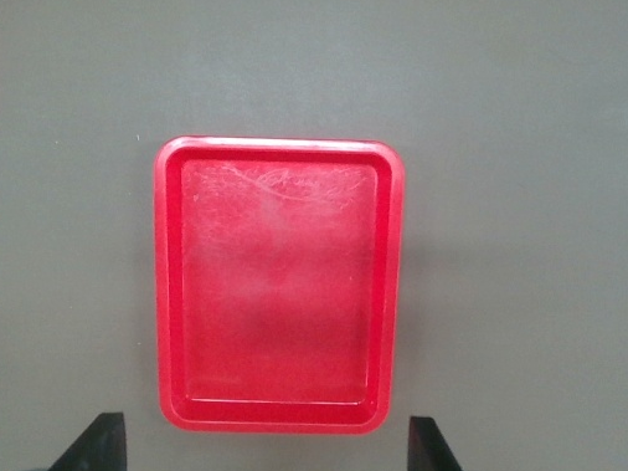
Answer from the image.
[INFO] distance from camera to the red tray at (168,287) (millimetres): 520
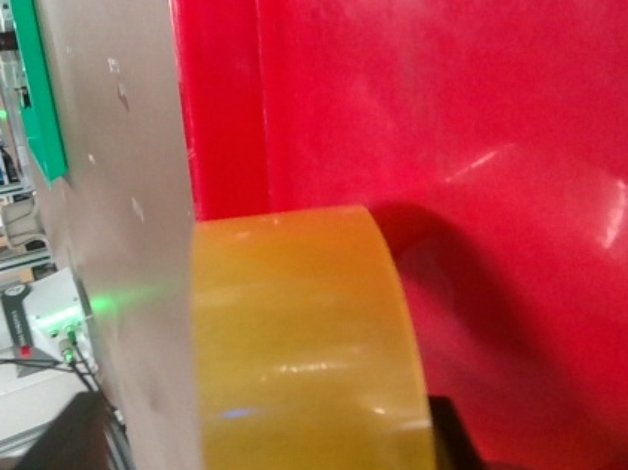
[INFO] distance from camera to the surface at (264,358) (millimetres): 131
